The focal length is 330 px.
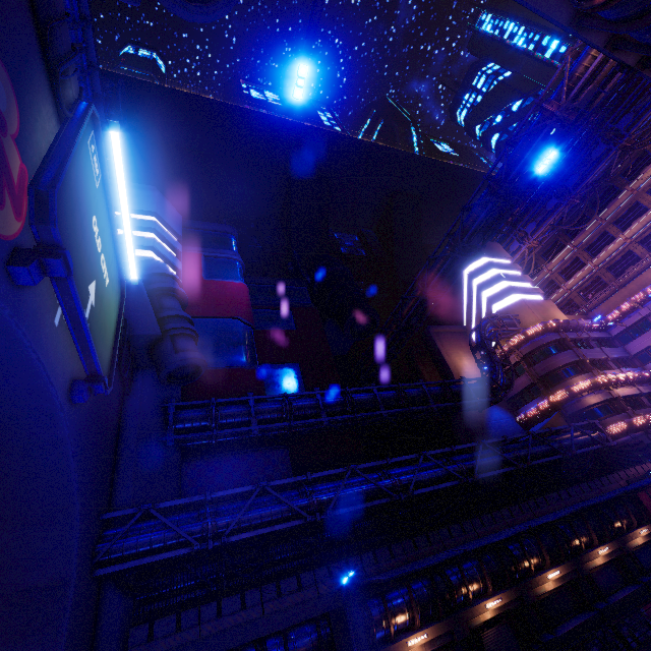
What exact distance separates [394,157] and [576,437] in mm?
69220

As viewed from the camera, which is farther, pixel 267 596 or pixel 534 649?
pixel 534 649

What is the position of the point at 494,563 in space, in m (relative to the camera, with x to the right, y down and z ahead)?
(9.83, 13.78, 18.89)

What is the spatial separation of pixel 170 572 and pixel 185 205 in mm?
57083

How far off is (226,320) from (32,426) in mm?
20300

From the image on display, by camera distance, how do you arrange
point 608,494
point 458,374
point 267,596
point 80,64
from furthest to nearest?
1. point 458,374
2. point 80,64
3. point 608,494
4. point 267,596

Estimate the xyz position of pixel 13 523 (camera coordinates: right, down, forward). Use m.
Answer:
(-9.63, 6.11, 10.05)

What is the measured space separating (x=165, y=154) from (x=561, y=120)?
58.8 m

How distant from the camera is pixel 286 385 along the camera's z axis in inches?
1419

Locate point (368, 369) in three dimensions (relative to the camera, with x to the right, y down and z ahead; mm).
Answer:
(5130, 5251, 38625)

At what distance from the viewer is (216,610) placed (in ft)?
45.1

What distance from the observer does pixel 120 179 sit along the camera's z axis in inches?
435

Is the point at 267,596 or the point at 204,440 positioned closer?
the point at 267,596

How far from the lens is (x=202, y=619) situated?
13.4 meters

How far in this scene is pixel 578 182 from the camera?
155 feet

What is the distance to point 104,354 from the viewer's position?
36.6 feet

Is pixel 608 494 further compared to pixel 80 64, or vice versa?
pixel 80 64

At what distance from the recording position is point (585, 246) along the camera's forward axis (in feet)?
169

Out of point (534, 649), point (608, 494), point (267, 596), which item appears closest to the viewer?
point (267, 596)

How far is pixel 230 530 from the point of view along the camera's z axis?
47.2ft

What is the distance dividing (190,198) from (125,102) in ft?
55.2

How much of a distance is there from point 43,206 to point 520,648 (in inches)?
1055

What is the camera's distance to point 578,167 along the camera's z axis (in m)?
47.3
